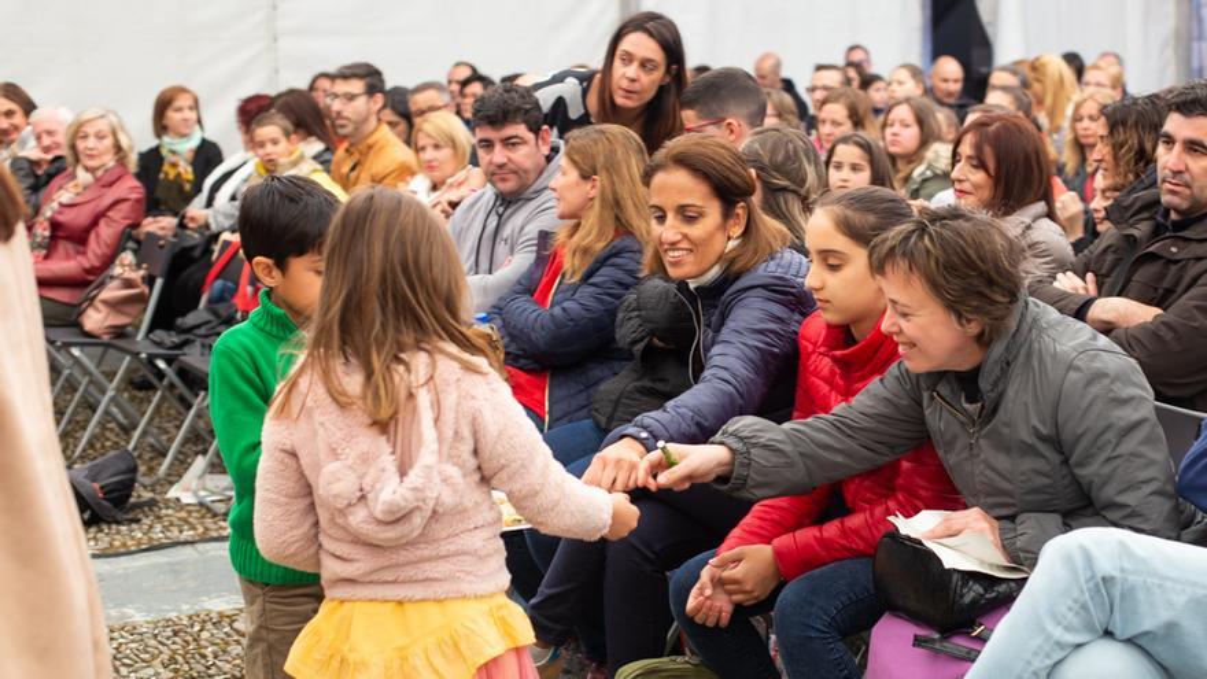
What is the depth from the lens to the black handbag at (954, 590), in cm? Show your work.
Edge pixels: (877, 545), (1017, 596)
Actual span across the line of sight ≈ 29.3 cm
Apparent span = √((1017 − 877)² + (596 − 545)²) = 149 px
Focal length ≈ 1540 px
Depth = focal length × actual span ÷ apparent span = 1540 × 29.3 ÷ 149 = 302.8 cm
